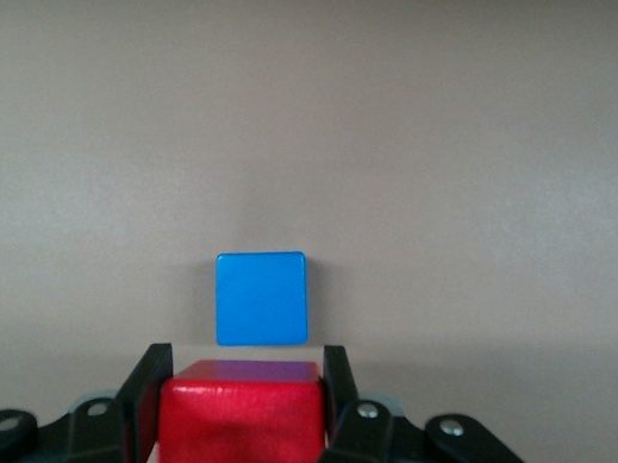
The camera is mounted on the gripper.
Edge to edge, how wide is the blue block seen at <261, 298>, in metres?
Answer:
0.05 metres or so.
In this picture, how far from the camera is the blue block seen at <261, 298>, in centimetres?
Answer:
About 25 centimetres from the camera.
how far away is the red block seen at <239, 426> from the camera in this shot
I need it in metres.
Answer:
It's about 0.14 metres away.
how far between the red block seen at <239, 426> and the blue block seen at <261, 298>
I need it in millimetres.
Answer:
About 111 millimetres, straight-line.
